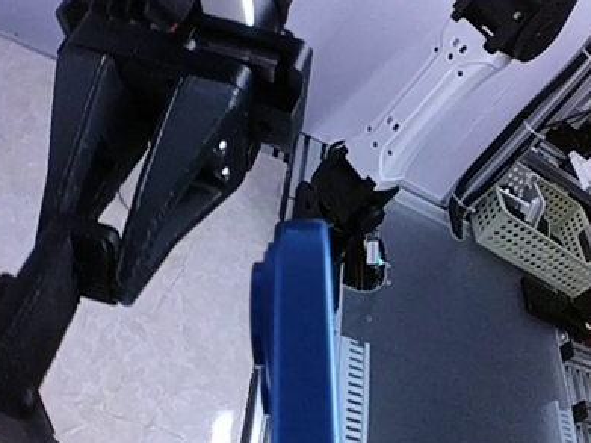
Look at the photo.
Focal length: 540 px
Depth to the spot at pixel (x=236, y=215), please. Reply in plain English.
It's roughly 65.3 centimetres from the lens.
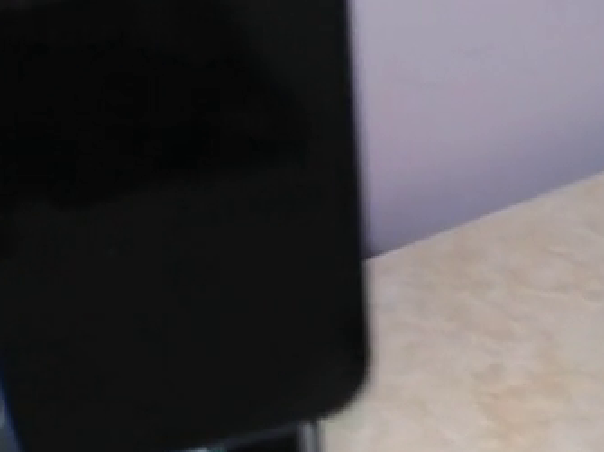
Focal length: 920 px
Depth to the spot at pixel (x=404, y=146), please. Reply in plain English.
It's roughly 81.2 centimetres from the lens.
